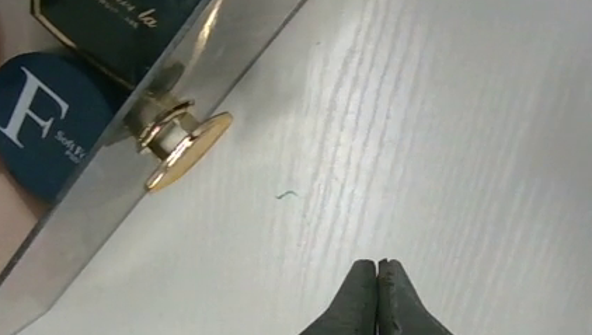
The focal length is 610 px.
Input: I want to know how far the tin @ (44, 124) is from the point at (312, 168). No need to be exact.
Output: About 11 cm
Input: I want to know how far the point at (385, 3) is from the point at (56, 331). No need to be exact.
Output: About 24 cm
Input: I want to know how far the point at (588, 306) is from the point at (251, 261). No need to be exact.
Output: About 14 cm
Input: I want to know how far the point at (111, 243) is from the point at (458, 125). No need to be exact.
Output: About 17 cm
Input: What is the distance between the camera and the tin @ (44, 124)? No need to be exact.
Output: About 25 cm
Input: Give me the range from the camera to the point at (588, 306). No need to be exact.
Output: About 21 cm
